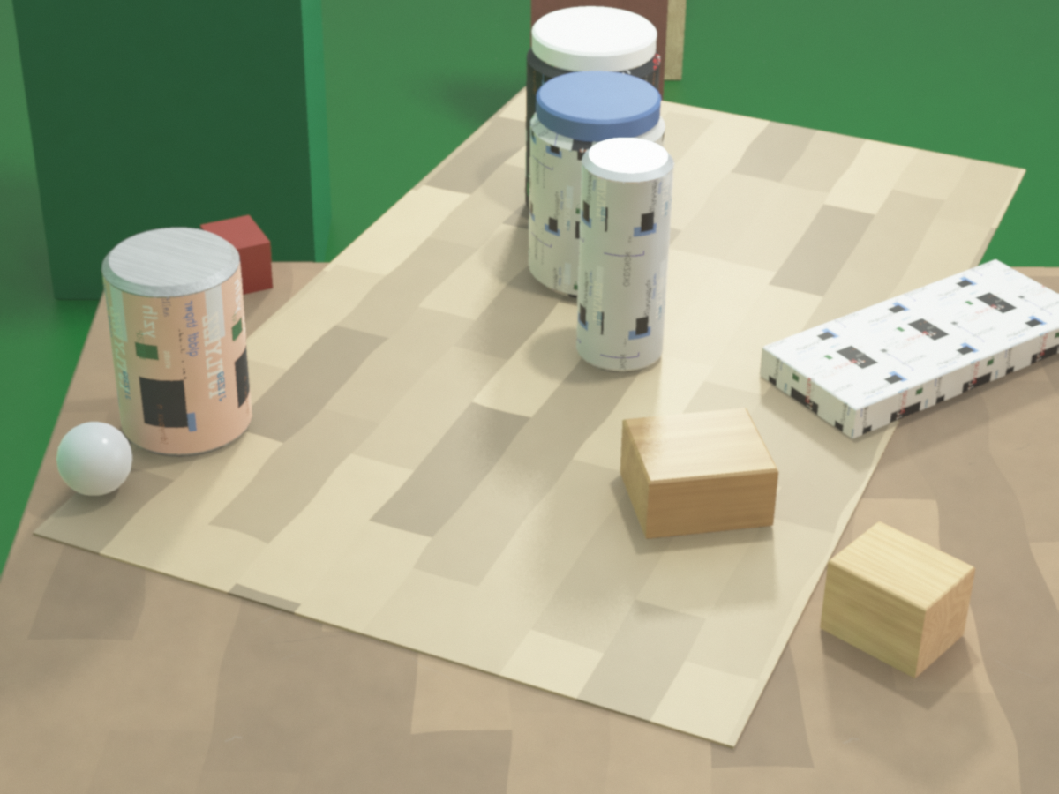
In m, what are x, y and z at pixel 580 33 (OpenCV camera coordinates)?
(0.033, -0.239, 1.251)

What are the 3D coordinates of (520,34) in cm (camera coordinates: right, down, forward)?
(-1.8, -71.0, 372.6)

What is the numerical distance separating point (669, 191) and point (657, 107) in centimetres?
10.0

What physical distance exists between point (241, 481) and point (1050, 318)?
1.647 ft

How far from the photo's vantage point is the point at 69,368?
267.5 centimetres

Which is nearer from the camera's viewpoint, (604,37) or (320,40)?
(604,37)

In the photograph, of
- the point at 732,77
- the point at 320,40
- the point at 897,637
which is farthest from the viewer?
the point at 732,77

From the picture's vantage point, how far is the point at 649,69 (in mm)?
1249

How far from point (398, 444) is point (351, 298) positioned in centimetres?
17.0

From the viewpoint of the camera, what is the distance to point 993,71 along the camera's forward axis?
3605 mm

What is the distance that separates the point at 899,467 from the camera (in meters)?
1.070

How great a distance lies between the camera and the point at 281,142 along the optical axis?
2695mm

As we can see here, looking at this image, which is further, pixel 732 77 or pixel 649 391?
pixel 732 77

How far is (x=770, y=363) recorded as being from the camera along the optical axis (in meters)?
1.133

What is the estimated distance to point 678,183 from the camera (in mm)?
1362

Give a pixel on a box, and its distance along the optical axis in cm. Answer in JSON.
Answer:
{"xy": [917, 348], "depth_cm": 113.5}

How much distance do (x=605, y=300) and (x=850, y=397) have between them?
0.153 meters

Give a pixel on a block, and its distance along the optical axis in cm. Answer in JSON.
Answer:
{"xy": [897, 598], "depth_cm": 90.6}

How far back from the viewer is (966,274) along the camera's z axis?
1212 millimetres
